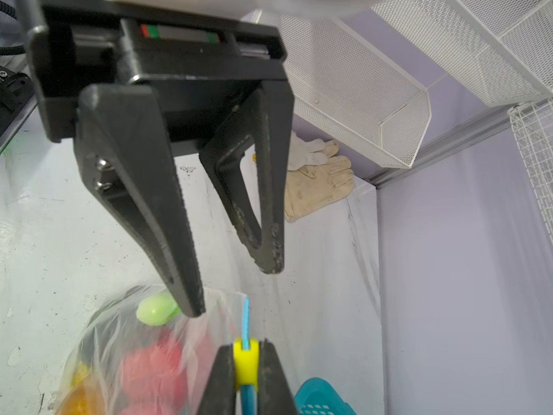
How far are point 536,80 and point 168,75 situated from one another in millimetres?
398

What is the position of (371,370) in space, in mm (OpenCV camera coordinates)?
(175, 287, 526)

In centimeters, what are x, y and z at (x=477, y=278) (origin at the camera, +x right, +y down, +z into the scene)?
(34.0, 11.4, 50.3)

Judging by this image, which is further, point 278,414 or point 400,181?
point 400,181

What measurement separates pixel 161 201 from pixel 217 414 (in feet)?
0.191

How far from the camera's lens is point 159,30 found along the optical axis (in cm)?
8.7

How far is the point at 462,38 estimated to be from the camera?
307 mm

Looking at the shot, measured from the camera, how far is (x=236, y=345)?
0.087 m

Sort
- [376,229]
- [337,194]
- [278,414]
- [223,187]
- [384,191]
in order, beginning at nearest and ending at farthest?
[278,414] < [223,187] < [337,194] < [376,229] < [384,191]

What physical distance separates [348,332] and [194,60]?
0.539 m

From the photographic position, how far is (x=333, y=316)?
0.519 m

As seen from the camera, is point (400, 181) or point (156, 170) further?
point (400, 181)

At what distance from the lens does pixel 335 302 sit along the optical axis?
53.3 cm

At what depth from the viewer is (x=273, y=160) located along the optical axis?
116 millimetres

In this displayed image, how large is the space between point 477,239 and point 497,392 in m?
0.223

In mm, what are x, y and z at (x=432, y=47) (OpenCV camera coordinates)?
(179, -176, 335)

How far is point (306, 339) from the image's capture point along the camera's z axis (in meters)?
0.472

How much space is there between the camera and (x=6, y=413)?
0.245 metres

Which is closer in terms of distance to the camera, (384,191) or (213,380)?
(213,380)

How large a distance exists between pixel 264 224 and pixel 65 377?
335mm

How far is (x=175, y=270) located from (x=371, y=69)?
498 mm

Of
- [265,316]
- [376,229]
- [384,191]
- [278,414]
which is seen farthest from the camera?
[384,191]

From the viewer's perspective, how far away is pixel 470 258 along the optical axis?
523 millimetres
